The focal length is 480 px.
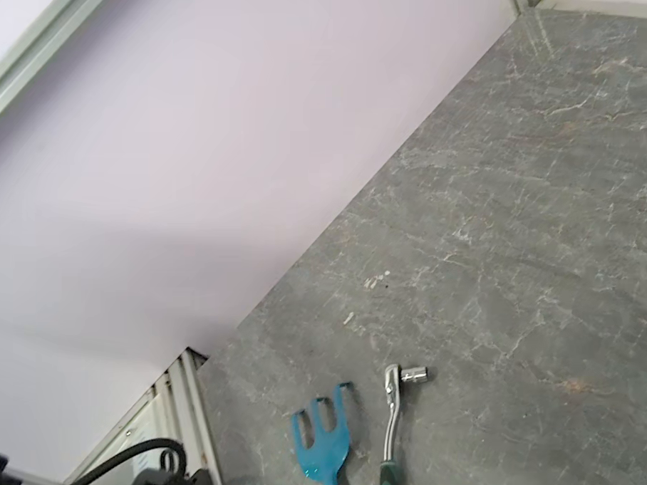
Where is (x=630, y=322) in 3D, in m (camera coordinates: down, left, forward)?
(0.060, -0.247, 0.363)

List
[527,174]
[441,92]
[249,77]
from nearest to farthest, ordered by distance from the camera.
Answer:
[527,174]
[249,77]
[441,92]

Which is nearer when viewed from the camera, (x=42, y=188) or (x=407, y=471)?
(x=407, y=471)

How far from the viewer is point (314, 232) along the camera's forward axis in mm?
752

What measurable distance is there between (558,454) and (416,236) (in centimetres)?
28.6

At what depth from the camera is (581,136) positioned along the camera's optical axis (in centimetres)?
49.9

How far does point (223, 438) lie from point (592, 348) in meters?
0.438

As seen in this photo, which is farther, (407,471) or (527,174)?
(527,174)

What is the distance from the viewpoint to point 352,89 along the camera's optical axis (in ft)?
2.258

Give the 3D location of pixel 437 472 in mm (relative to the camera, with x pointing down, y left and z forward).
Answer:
(186, -100, 397)

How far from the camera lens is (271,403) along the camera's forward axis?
1.895ft

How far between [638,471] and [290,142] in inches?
21.18

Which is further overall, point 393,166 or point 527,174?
point 393,166

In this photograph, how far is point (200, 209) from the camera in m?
0.677

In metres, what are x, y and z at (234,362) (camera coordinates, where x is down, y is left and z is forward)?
(0.157, 0.121, 0.670)

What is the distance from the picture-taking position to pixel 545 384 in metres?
0.379

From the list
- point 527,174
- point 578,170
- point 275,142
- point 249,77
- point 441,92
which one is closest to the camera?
point 578,170

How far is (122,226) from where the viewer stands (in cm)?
65.0

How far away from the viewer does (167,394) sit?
73.1 centimetres

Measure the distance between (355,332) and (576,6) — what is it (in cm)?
49.6

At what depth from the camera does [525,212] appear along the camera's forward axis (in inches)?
19.28

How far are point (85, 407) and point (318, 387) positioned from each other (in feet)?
1.317

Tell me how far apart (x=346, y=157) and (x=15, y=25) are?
40.9 centimetres
